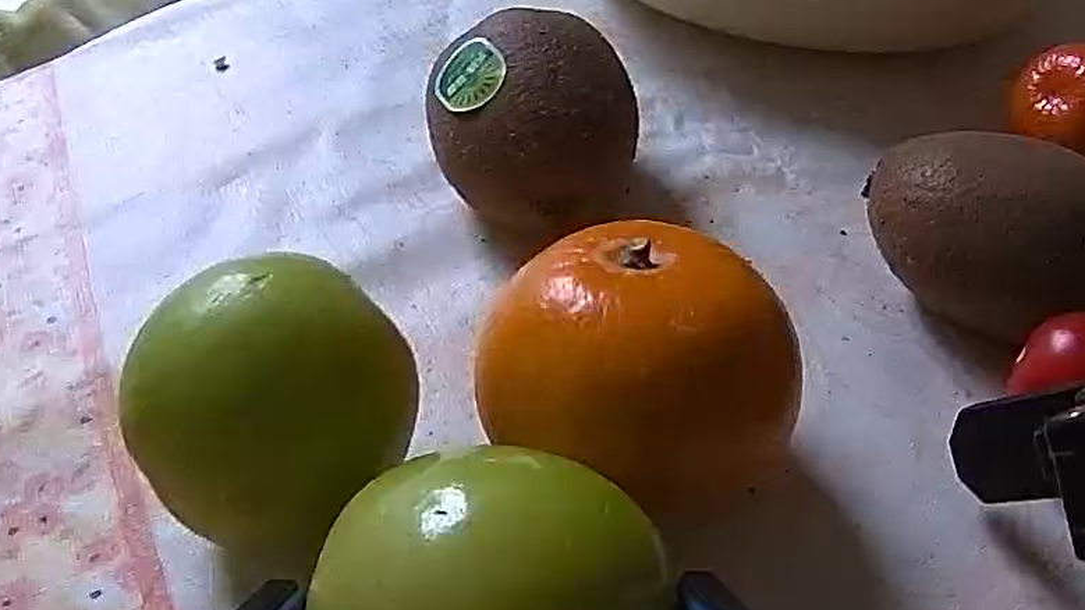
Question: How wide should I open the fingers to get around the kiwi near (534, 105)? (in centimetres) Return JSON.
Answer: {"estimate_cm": 4.9}

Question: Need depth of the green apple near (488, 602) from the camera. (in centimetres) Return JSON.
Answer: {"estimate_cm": 12.4}

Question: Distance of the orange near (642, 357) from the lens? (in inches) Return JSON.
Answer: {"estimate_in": 6.4}

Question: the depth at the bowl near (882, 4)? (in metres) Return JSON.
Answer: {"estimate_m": 0.253}

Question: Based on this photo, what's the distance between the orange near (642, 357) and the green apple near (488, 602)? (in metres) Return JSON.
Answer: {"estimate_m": 0.055}

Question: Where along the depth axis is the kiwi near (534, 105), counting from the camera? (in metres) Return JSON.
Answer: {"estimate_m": 0.227}

